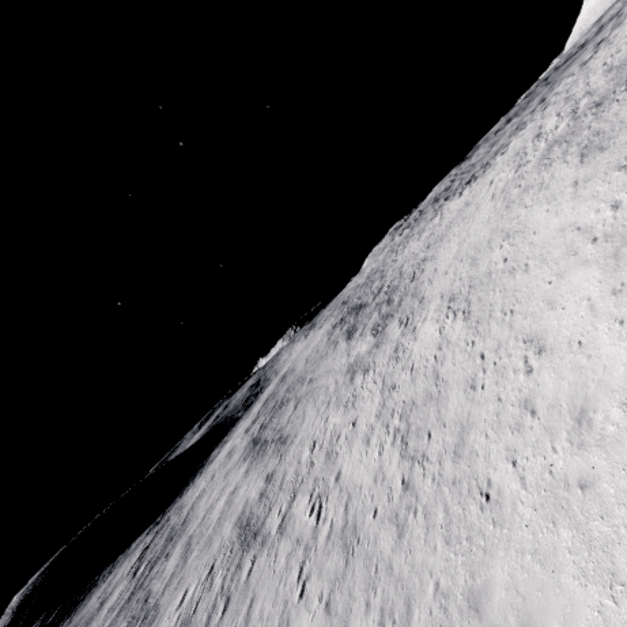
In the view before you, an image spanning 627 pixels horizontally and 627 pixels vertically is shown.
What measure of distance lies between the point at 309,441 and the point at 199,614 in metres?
10.6

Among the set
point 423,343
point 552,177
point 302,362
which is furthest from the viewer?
point 302,362

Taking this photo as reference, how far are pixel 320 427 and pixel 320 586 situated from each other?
12520 millimetres

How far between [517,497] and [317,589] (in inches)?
360

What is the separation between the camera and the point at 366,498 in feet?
52.9

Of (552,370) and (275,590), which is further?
(275,590)

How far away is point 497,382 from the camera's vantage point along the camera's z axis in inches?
489

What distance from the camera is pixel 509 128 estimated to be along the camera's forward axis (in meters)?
57.3

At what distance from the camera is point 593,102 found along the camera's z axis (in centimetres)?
1821

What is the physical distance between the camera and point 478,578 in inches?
362

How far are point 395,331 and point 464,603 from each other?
1827 cm

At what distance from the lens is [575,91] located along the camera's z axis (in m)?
23.4

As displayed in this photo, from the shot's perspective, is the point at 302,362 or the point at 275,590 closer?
the point at 275,590

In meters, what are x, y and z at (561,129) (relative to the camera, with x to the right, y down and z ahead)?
(11.91, -8.92, 20.87)

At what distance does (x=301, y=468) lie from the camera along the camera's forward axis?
25.6 m

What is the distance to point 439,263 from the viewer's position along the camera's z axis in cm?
2775

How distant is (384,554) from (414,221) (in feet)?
225

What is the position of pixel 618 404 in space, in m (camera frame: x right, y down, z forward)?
(5.30, 1.55, 8.01)

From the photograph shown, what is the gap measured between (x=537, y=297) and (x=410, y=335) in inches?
419

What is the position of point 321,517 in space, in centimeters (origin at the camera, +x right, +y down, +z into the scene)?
(30, 834, 1879)

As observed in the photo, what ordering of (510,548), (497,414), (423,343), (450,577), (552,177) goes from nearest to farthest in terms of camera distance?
(510,548), (450,577), (497,414), (552,177), (423,343)

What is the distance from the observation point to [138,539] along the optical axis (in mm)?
65095

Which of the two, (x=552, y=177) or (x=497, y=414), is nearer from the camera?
(x=497, y=414)
